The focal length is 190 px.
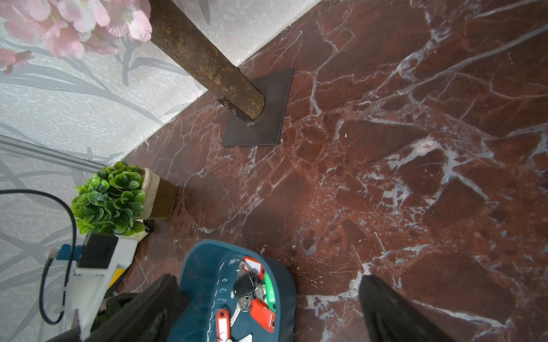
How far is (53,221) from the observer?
2.134 ft

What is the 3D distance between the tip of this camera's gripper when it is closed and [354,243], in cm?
16.6

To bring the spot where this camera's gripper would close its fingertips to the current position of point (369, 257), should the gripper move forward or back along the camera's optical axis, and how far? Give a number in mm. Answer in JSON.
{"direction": "forward", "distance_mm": 118}

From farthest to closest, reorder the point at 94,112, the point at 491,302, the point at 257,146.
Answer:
the point at 94,112
the point at 257,146
the point at 491,302

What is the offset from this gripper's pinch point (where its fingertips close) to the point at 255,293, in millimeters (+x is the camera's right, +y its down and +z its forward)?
(-19, 110, 177)

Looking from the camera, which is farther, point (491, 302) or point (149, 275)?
point (149, 275)

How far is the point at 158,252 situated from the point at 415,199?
0.481m

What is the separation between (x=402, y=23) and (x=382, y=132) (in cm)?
15.5

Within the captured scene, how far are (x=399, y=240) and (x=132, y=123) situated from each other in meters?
0.749

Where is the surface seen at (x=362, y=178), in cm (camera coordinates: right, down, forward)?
(11.8, 0.8, 24.0)

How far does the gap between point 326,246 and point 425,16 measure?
0.309 meters

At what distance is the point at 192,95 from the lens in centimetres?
55.8

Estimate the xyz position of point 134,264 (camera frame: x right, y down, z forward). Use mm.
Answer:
(-324, 210, 468)

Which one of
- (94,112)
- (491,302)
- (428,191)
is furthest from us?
(94,112)

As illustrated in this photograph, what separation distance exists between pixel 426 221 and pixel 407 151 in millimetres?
74

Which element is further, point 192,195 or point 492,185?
point 192,195

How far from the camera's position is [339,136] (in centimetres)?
27.2

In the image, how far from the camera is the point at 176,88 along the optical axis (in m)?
0.537

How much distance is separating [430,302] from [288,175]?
0.201m

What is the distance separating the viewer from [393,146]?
0.231 meters

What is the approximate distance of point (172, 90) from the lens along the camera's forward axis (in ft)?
1.782

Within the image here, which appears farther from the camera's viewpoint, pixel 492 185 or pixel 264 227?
pixel 264 227

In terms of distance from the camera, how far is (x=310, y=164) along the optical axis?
28.5 cm

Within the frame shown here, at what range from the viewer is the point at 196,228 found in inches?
15.05

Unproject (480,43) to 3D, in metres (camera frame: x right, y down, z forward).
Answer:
(0.235, -0.133, 0.212)

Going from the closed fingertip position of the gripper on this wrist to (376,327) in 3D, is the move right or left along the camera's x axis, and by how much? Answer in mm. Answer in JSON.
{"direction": "right", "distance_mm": 46}

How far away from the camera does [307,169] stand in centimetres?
28.5
